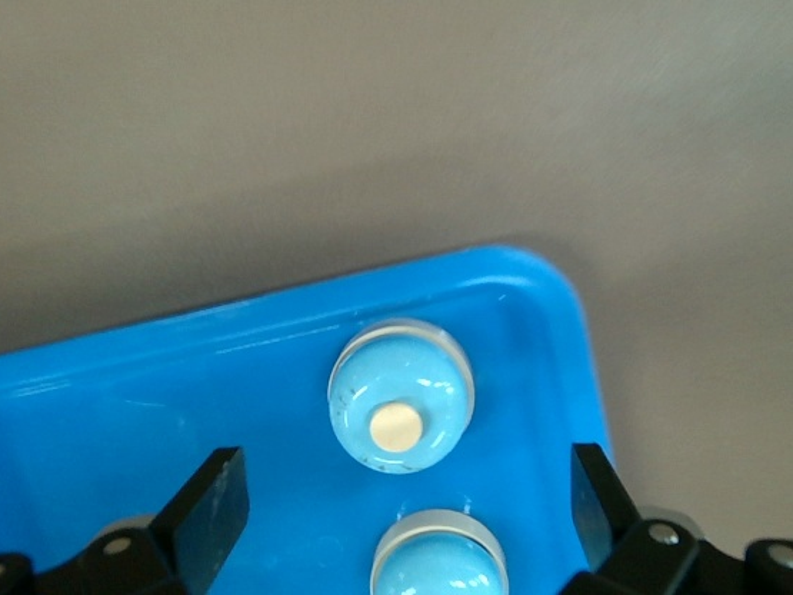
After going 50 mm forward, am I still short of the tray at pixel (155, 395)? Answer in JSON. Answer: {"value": true}
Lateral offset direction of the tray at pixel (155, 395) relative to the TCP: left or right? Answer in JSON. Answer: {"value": "left"}
